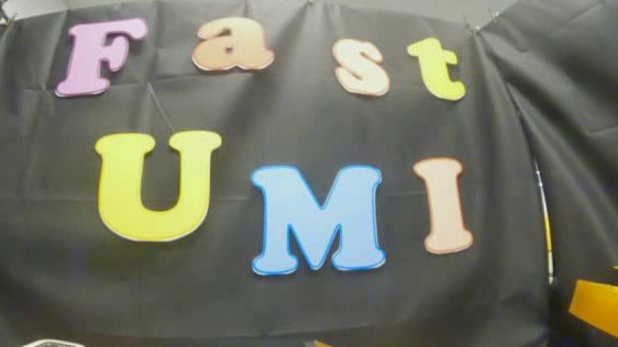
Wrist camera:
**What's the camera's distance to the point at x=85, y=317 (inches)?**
Roughly 27.9 in

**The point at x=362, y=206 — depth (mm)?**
Roughly 989 mm

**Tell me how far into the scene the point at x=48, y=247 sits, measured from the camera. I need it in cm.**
Roughly 73.1 cm

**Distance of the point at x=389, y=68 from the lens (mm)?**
Roughly 1220 mm

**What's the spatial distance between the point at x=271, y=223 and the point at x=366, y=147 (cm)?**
Roughly 39.6 cm

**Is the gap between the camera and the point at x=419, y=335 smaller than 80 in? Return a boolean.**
True

